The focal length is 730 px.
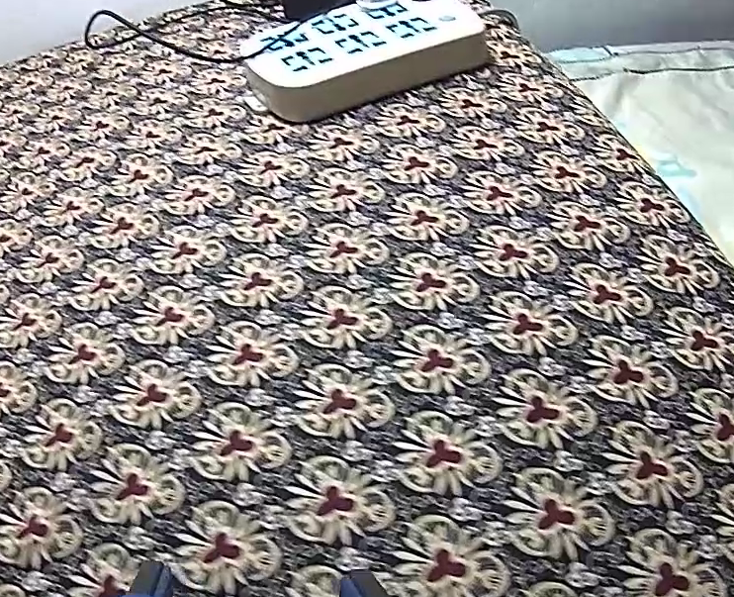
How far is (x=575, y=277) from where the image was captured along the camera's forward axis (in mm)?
371

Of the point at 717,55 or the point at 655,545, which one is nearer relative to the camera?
the point at 655,545

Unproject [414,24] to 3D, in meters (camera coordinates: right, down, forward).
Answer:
(0.039, -0.199, 0.511)

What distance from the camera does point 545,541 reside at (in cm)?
27.1

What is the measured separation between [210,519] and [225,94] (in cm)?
34.9

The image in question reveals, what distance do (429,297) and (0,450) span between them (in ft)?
0.73

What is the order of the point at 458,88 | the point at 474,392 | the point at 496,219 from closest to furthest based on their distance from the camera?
the point at 474,392, the point at 496,219, the point at 458,88

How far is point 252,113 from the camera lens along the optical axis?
1.662ft

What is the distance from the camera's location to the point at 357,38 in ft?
1.65

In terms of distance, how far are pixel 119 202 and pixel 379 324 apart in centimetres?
19.8

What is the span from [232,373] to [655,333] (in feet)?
0.67

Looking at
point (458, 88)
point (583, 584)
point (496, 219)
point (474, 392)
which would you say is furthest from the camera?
point (458, 88)

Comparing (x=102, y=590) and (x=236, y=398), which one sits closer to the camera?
(x=102, y=590)

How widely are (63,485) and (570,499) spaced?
0.723 ft

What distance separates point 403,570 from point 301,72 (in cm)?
33.3

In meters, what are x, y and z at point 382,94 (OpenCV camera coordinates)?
(0.013, -0.142, 0.501)

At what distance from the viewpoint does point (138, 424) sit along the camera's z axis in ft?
1.06

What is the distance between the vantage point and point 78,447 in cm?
31.7

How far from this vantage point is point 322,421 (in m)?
0.32

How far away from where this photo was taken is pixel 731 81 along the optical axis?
744mm

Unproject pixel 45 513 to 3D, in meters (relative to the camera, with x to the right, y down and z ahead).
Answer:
(-0.140, 0.093, 0.292)

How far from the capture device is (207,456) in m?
0.31
